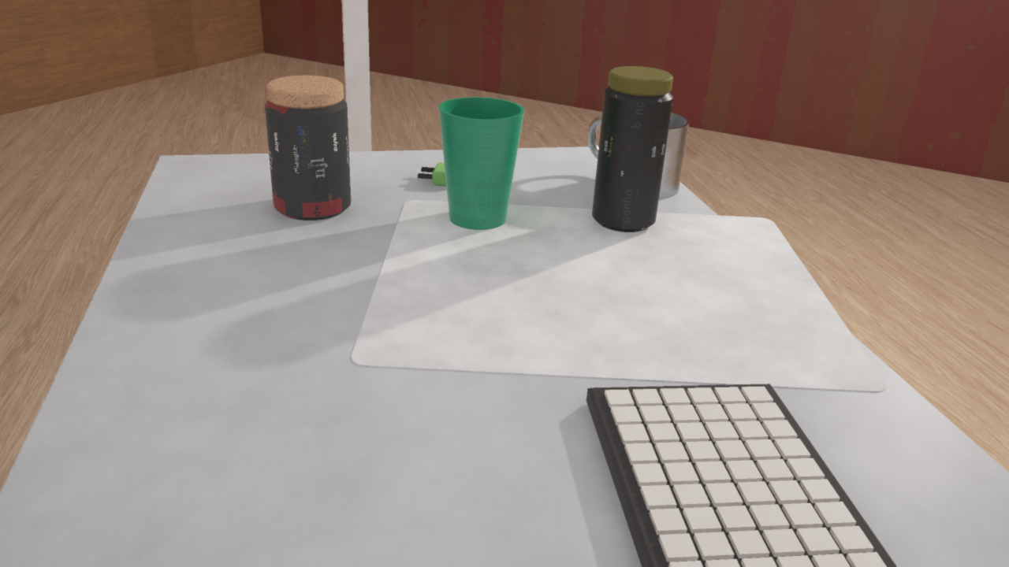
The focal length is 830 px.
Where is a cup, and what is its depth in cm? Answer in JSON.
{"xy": [479, 158], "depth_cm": 77.8}
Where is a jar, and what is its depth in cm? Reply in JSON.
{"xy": [632, 148], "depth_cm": 78.7}
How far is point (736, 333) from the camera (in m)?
0.660
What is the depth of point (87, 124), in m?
3.369
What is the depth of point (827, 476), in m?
0.487
